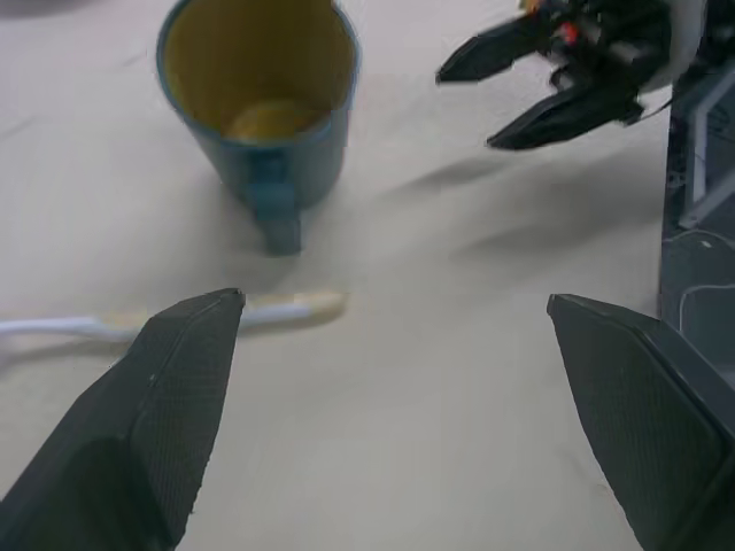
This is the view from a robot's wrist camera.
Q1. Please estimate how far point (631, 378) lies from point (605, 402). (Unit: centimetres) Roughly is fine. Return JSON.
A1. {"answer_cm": 1}

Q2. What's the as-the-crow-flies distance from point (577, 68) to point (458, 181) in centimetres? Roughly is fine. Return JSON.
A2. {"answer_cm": 10}

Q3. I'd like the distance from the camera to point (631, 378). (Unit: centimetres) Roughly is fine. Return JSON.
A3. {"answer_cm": 7}

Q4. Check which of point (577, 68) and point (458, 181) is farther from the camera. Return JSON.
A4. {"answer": "point (458, 181)"}

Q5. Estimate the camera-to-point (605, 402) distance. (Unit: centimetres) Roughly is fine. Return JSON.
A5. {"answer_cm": 8}

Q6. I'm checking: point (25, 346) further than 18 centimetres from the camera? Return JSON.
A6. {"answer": true}

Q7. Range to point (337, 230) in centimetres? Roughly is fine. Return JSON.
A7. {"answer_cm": 28}

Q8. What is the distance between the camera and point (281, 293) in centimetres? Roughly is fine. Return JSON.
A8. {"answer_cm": 25}

